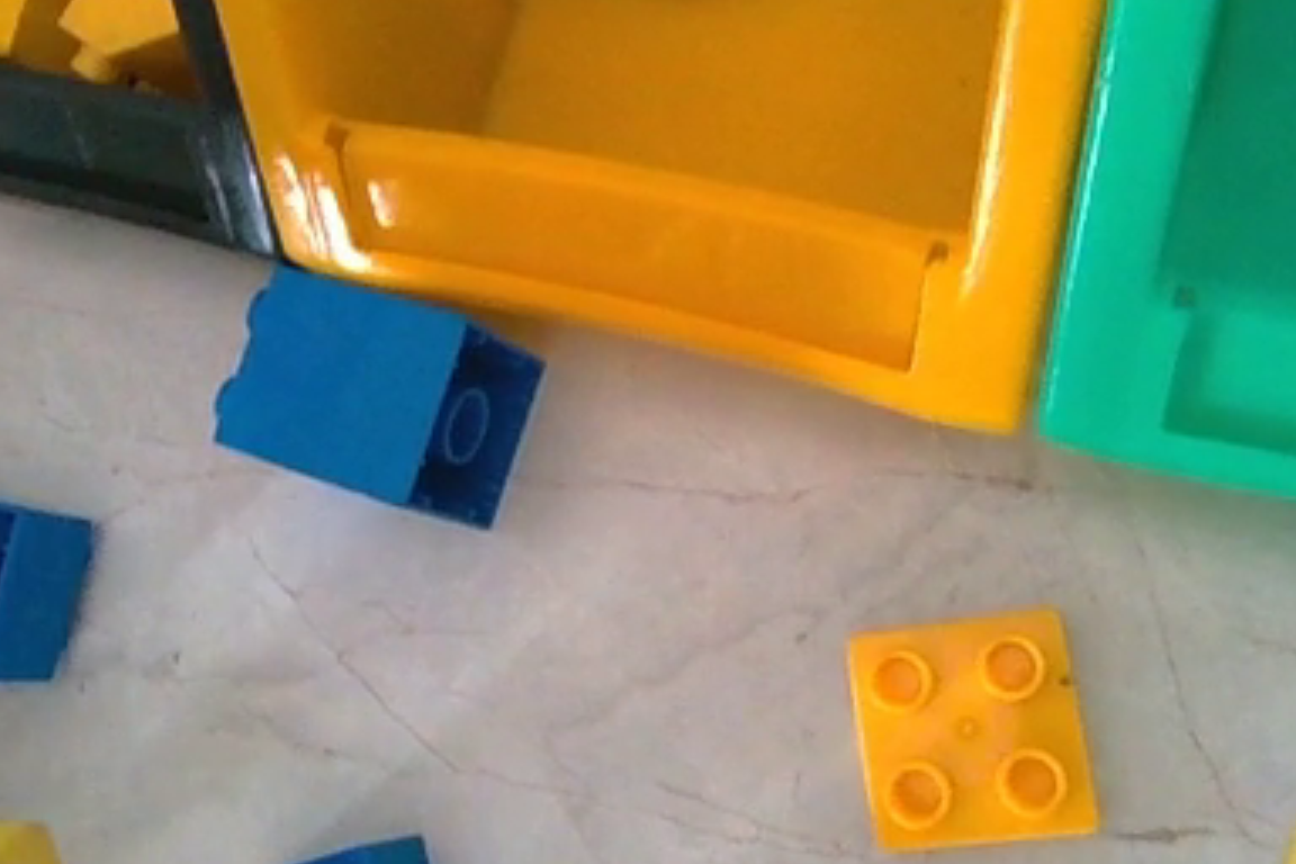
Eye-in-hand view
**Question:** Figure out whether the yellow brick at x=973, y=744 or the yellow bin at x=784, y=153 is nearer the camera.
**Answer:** yellow brick

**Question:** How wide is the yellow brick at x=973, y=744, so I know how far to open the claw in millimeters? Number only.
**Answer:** 31

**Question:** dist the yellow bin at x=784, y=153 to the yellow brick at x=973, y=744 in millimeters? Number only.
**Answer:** 100

